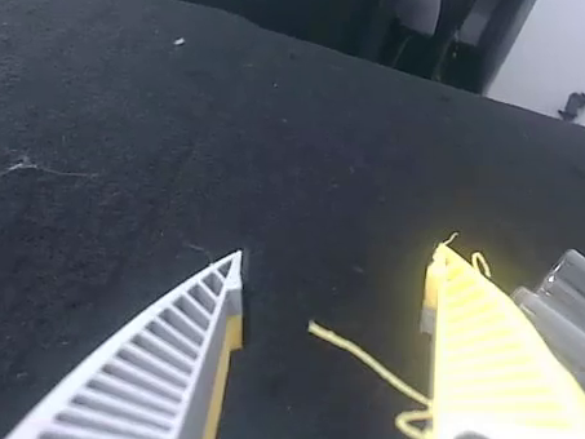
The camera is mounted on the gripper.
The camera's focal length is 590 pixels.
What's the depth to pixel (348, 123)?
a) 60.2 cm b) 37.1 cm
b)
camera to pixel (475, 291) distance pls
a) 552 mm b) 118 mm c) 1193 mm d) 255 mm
b)
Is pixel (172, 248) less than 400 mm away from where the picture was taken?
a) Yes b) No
a)
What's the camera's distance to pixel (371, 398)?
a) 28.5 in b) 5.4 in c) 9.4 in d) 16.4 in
c)
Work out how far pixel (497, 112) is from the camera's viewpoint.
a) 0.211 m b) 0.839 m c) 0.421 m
c)
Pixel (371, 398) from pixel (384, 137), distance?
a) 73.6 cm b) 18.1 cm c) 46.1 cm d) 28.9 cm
b)
